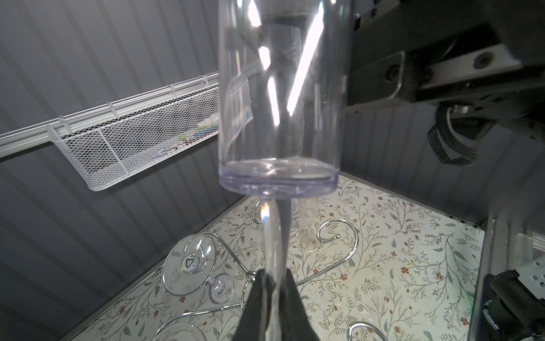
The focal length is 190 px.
How far from the camera would you say the surface at 348,289 is?
approximately 19.7in
how far away is the surface at 365,328 from the camera in this shot
approximately 17.2in
In this image, which is closer: the surface at 433,212 or the surface at 494,14?
the surface at 494,14
Depth reading at the surface at 457,330?
approximately 16.2in
Give the 3D distance separating the surface at 348,289 and the surface at 291,268.
approximately 6.3in
Does the surface at 291,268 fall at a range of less than 60in from the camera? Write 1 for yes and 0 for no.
1
